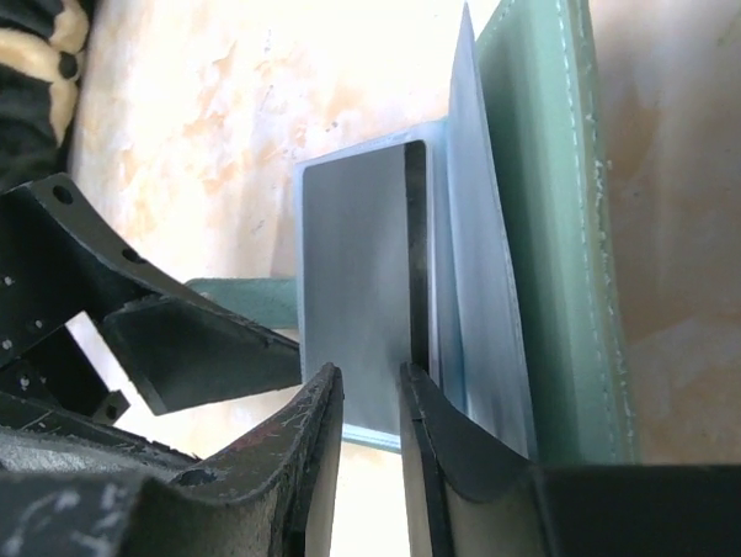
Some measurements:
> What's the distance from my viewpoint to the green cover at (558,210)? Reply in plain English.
The green cover at (558,210) sits about 98 millimetres away.
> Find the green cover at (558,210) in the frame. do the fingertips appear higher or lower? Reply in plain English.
In the frame, the fingertips appear lower than the green cover at (558,210).
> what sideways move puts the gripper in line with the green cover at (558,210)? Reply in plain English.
My estimate is 36 millimetres right.
